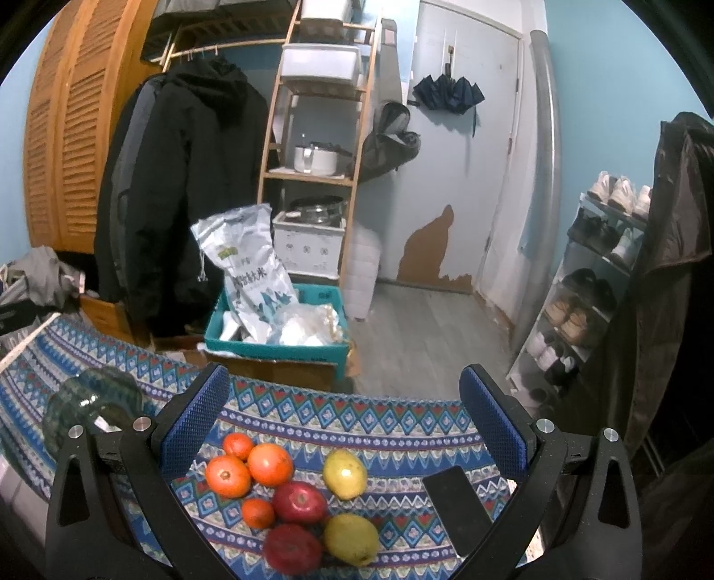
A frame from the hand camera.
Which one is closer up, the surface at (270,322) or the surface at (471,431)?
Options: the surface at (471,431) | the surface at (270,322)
the surface at (471,431)
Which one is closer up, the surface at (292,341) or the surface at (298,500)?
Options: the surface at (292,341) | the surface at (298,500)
the surface at (298,500)
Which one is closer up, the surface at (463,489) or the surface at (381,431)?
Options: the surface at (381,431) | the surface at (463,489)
the surface at (463,489)
